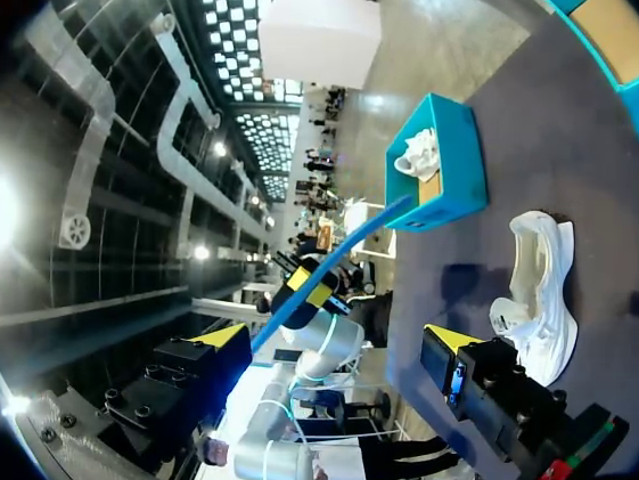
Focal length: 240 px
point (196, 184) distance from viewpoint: 6.30 meters
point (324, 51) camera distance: 4.35 meters
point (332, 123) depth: 7.22 meters
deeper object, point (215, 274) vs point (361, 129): point (215, 274)
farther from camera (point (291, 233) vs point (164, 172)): point (291, 233)
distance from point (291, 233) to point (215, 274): 2.94 meters
